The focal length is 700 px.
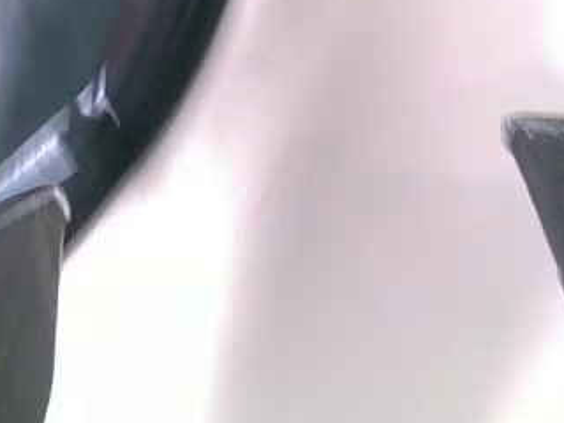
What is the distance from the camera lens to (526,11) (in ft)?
0.419

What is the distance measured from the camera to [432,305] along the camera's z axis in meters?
0.131

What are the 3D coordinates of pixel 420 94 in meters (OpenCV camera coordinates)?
(0.026, -0.022, 0.132)

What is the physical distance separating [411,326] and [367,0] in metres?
0.062

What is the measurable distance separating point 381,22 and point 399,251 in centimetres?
4.4

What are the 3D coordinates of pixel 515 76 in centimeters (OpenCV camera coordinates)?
(4.2, -2.5, 12.8)

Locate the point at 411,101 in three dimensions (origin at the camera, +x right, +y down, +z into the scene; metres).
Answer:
(0.024, -0.021, 0.132)

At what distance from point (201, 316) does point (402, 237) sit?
4.3 cm

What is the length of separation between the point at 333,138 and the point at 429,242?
0.086ft

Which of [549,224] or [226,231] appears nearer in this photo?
[549,224]

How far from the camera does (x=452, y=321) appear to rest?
0.130 metres

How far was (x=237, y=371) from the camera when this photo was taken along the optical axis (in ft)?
0.469

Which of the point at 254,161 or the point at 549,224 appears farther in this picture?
the point at 254,161

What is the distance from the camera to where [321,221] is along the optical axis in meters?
0.137

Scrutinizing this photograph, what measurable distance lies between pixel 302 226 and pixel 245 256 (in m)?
0.013

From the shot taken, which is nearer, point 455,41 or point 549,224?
point 549,224

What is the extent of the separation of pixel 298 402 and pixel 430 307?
32mm

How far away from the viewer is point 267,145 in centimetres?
13.8

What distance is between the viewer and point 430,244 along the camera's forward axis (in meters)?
0.131

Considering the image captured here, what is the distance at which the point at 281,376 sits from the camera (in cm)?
14.1

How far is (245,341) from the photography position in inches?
5.60
